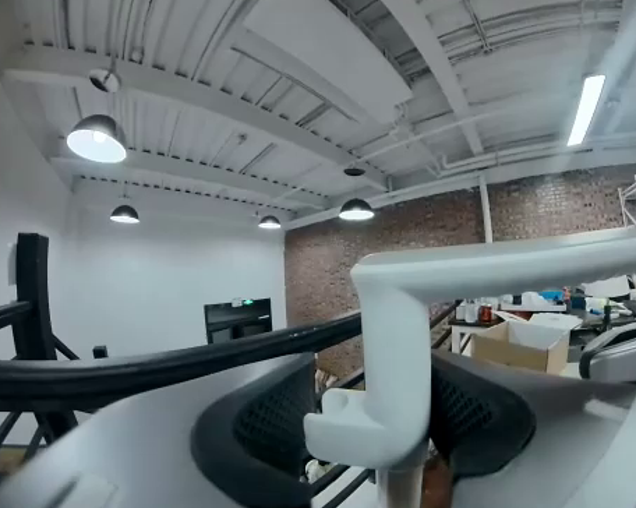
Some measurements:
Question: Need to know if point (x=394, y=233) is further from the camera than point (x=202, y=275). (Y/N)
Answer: N

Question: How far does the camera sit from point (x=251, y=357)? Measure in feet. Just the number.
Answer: 1.5

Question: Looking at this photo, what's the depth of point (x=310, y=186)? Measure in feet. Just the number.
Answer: 16.1

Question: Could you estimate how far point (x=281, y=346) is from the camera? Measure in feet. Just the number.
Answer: 1.6

